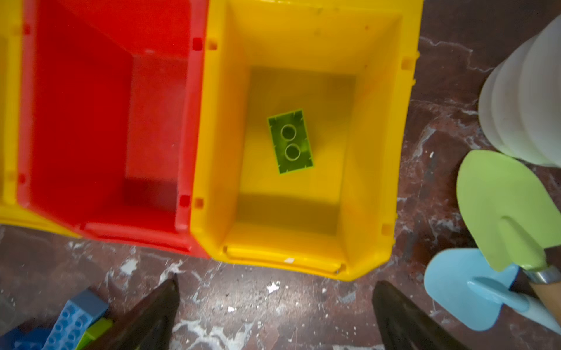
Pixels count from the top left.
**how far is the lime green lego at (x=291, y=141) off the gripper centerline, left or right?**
1.7 centimetres right, roughly.

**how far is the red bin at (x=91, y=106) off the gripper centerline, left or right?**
15.3 centimetres left, roughly.

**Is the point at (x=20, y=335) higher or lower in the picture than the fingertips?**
The point at (x=20, y=335) is lower in the picture.

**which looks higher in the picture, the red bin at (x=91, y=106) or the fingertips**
The red bin at (x=91, y=106) is higher in the picture.

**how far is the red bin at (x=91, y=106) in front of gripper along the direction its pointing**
About 11.7 centimetres.

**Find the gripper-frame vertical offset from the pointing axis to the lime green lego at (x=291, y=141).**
Move the gripper 3.6 centimetres up.

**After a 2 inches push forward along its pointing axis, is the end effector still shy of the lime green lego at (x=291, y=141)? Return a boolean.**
true

